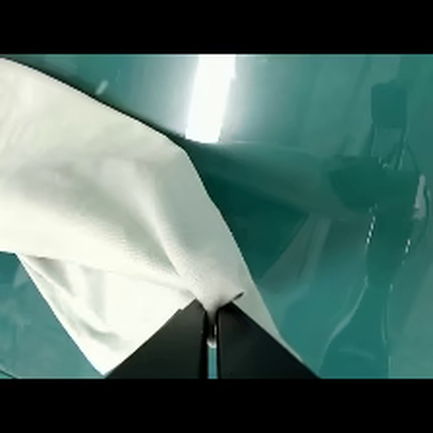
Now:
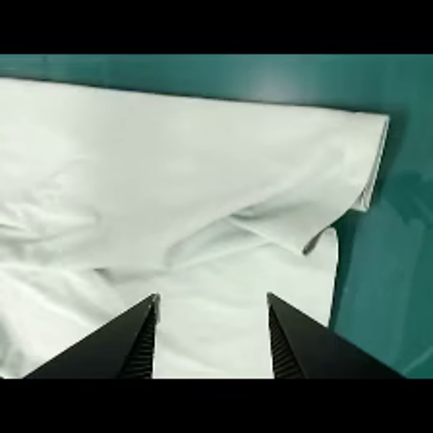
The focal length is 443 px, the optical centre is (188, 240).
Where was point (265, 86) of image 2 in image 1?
out of view
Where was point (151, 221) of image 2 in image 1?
out of view
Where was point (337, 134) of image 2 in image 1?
out of view
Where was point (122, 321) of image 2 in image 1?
on the gripper
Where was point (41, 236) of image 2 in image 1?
out of view
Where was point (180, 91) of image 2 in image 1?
out of view
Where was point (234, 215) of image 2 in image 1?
out of view
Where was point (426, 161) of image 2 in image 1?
out of view
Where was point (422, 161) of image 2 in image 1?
out of view
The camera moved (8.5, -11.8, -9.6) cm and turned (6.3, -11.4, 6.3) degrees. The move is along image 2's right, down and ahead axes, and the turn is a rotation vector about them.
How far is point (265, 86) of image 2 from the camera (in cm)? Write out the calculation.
Match in image 1: out of view, so can't triangulate
Depth by eye: about 32.0 cm
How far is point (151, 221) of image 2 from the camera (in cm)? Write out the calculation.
Match in image 1: out of view, so can't triangulate
Depth by eye: about 40.1 cm
